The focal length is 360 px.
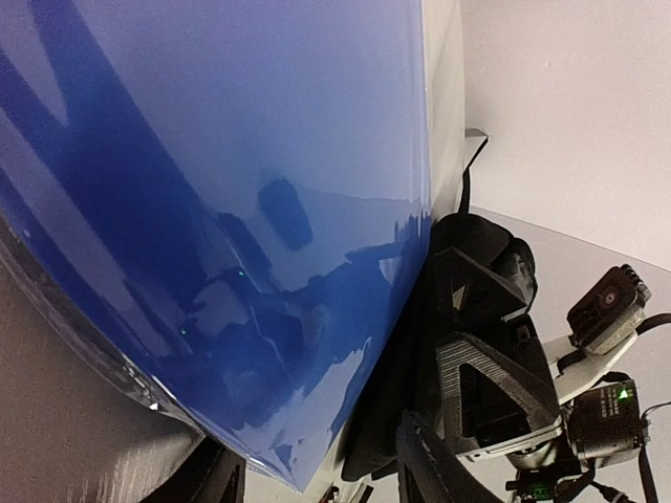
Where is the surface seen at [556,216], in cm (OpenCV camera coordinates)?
(51.0, -6.4, 67.9)

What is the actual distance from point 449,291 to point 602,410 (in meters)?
0.15

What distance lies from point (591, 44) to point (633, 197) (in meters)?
0.35

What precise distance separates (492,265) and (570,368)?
142 mm

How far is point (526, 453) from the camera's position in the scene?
0.20 metres

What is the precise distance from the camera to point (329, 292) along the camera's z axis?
0.13 metres

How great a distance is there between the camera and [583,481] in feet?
0.64

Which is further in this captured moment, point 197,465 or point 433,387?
point 433,387

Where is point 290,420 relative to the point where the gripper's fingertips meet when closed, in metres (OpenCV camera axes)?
(-0.013, 0.012, 0.026)

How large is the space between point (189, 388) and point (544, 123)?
506 mm

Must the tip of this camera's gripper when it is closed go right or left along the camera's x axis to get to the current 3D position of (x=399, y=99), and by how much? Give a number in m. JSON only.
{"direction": "right", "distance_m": 0.033}

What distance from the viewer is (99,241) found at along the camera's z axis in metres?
0.05

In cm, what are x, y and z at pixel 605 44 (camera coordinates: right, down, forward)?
(26.9, -19.4, 23.3)

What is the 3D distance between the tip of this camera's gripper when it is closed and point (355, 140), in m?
0.09

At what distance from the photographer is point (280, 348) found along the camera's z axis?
104mm

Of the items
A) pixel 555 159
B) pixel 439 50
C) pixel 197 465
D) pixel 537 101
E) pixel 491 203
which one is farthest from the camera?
pixel 491 203

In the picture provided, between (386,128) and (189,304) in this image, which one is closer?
(189,304)

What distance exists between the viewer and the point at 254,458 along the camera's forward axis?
10.0cm

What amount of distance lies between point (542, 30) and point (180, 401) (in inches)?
15.61

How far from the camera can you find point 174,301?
67mm

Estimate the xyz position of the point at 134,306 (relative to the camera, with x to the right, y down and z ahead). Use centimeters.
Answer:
(-3.5, 1.1, 5.8)

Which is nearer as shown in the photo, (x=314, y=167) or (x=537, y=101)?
(x=314, y=167)

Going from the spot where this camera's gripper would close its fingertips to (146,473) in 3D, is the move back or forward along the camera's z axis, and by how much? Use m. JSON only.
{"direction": "back", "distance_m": 0.023}

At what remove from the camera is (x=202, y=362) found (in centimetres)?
7.5

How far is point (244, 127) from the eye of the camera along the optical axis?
0.246 ft

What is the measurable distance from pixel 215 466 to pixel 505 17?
395 mm

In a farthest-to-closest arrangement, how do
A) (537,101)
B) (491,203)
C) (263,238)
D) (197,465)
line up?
1. (491,203)
2. (537,101)
3. (263,238)
4. (197,465)
